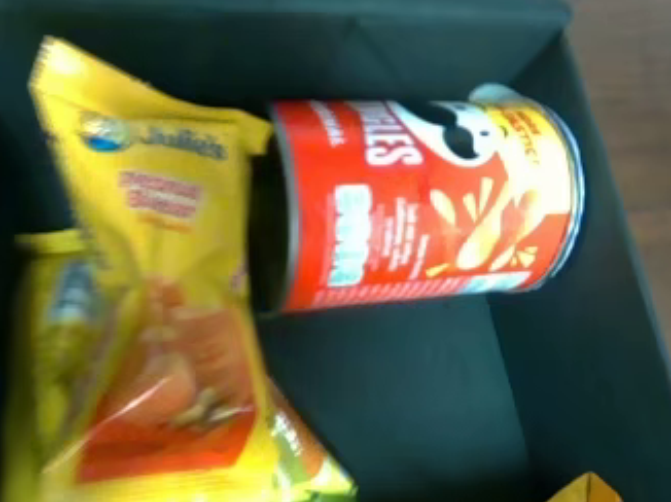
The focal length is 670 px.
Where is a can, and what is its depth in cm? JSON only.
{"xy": [433, 186], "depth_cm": 19.7}
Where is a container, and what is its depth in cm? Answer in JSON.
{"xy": [474, 398], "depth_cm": 26.3}
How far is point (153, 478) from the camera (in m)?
0.167
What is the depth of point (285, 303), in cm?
20.2
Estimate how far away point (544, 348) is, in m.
0.247
